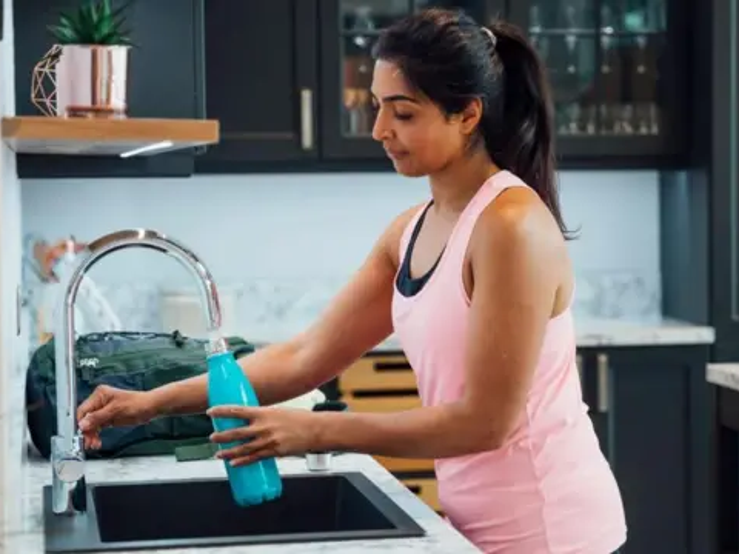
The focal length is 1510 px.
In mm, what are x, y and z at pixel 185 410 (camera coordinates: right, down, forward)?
(-266, 192, 2187)

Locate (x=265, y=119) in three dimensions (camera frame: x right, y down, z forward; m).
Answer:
(-0.31, -0.47, 4.47)

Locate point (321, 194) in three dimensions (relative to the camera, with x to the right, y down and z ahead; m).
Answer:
(-0.16, -0.26, 4.84)

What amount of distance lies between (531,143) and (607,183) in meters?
2.97

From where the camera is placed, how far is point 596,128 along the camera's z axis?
4683 mm

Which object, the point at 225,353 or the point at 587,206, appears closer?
the point at 225,353

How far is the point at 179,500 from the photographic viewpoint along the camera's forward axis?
221cm

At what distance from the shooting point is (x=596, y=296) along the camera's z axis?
195 inches

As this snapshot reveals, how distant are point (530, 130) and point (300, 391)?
0.56m

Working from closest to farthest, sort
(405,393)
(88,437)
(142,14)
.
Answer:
(88,437), (142,14), (405,393)

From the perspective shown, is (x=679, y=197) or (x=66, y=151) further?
(x=679, y=197)

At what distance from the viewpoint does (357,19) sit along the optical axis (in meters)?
4.54

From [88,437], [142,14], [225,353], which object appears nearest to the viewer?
[225,353]

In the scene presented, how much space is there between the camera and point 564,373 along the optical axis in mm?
2015

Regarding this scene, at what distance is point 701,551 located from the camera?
4.51 m

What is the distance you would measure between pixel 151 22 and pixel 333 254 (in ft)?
5.51

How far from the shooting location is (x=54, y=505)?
1.94m

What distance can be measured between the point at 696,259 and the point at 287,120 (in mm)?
1310

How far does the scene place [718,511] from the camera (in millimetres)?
3636

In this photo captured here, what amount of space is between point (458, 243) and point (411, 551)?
429 mm

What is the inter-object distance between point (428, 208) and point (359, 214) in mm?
2699

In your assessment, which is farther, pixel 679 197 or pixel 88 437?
pixel 679 197

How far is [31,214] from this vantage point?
4.66 metres
